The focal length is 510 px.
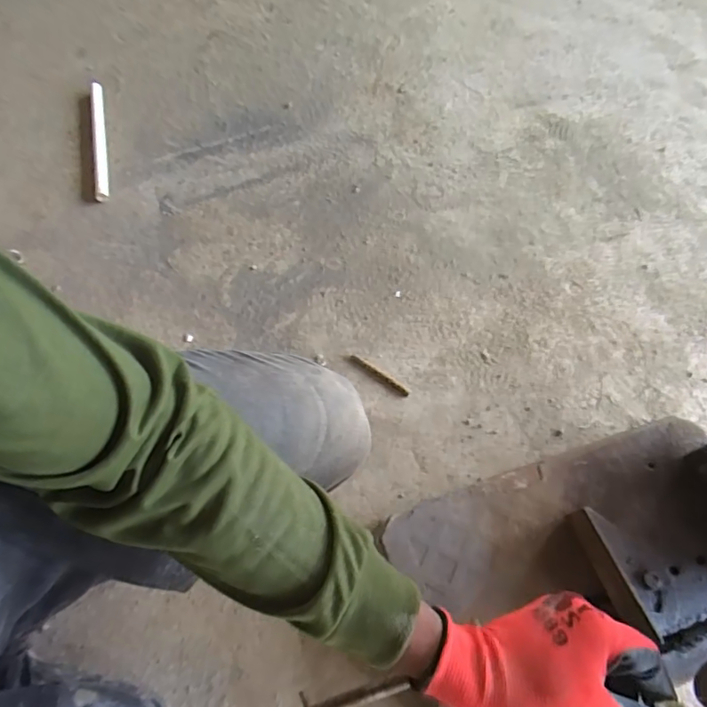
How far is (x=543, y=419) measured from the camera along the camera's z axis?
0.745 m

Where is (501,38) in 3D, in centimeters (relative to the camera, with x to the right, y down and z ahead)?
(33.0, -70.4, 113.4)

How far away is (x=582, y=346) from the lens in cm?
80.1

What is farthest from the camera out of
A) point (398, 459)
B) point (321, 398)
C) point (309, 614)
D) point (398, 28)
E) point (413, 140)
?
point (398, 28)

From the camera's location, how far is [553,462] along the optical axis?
0.639 meters

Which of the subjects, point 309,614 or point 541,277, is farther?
point 541,277

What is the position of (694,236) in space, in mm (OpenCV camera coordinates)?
(607, -209, 905)

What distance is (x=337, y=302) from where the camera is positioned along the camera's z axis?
2.748 ft

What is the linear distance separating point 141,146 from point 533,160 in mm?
776

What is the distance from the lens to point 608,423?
742 millimetres

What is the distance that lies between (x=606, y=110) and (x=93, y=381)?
114.5 centimetres

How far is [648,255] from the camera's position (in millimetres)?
885

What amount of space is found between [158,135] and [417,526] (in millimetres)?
908

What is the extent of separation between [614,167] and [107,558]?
105.4 cm

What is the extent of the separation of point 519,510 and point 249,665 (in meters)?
0.374

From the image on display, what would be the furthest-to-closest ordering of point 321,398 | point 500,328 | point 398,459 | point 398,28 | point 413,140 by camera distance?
1. point 398,28
2. point 413,140
3. point 500,328
4. point 398,459
5. point 321,398

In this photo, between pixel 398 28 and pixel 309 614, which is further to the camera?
pixel 398 28

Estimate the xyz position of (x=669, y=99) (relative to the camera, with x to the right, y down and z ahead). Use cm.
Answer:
(66.0, -53.2, 106.2)

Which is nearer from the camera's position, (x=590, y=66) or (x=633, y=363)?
(x=633, y=363)

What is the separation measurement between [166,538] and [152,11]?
1.320 meters

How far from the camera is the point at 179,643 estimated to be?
61.2 cm

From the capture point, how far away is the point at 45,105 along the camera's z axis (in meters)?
1.075

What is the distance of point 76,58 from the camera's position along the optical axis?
112.5 cm
